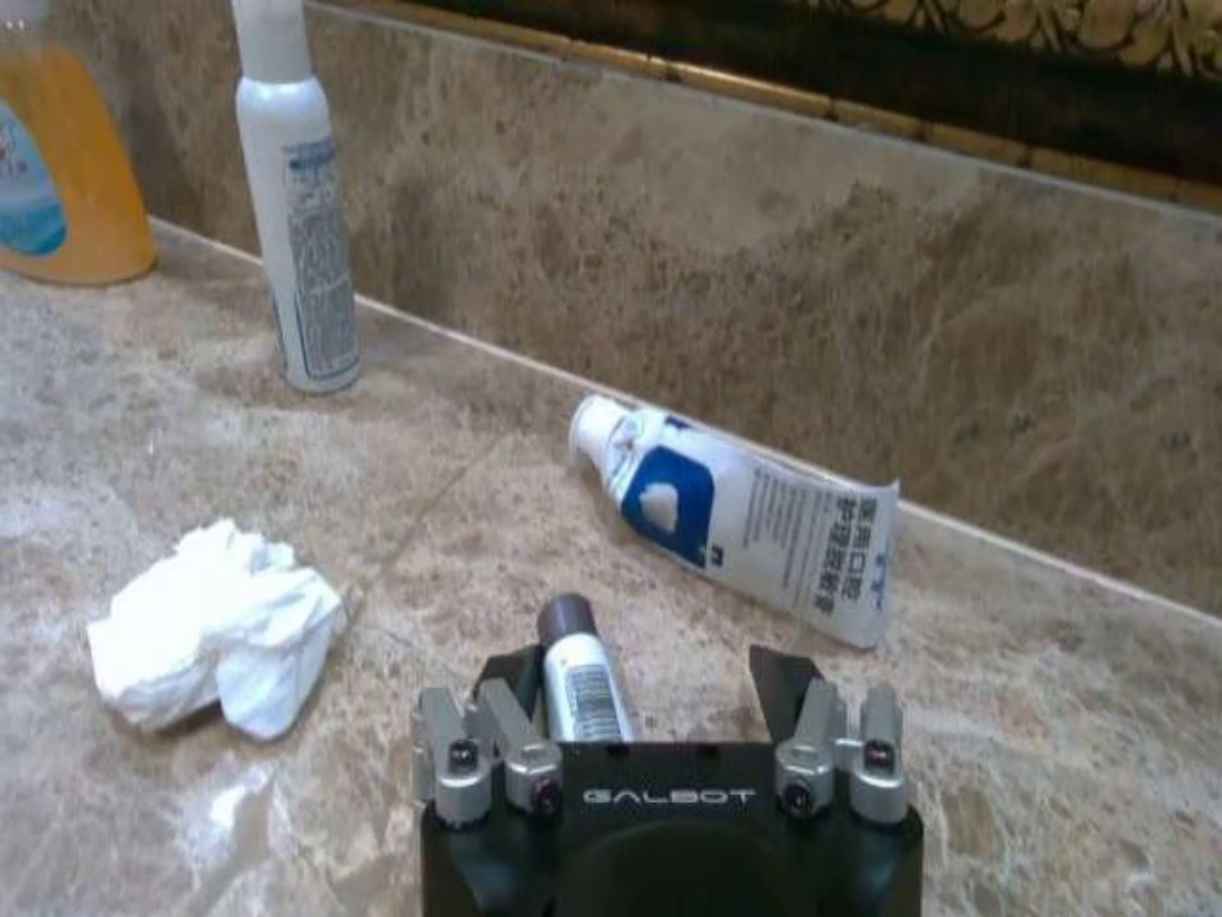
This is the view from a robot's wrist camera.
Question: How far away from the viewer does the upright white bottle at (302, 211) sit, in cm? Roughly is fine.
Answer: 28 centimeters.

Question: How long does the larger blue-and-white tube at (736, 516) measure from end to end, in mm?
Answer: 118 millimeters.

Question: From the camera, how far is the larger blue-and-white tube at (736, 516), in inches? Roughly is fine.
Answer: 9 inches.

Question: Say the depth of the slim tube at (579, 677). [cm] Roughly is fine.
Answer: 19 centimeters.

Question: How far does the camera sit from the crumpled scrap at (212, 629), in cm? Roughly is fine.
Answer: 20 centimeters.

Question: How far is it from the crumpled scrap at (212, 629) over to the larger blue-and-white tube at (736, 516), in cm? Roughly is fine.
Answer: 18 centimeters.

